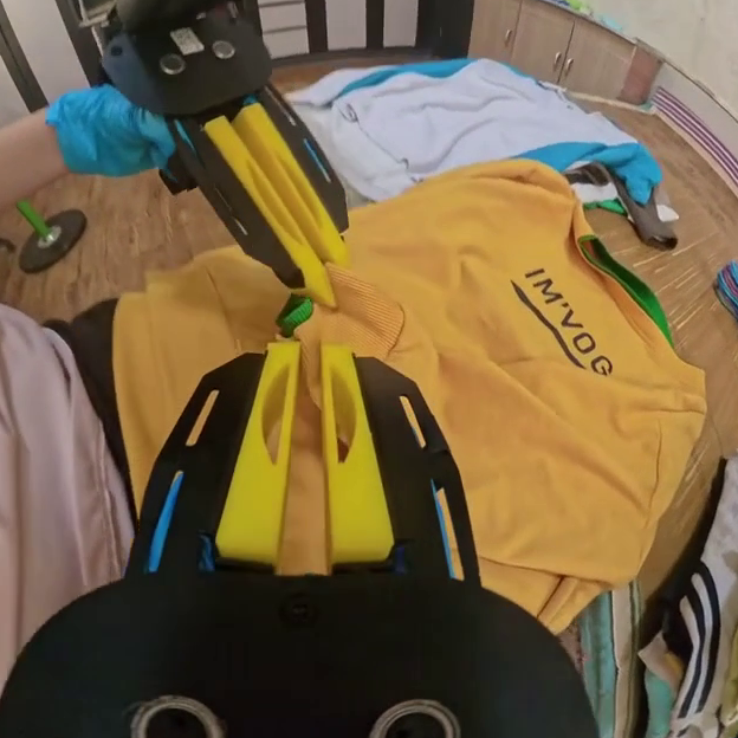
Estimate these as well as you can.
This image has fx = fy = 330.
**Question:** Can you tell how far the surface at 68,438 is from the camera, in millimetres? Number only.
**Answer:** 140

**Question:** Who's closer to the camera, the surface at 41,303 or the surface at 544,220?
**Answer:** surface at 544,220

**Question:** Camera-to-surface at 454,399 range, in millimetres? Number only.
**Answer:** 307

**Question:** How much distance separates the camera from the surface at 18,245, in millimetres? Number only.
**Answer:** 1071

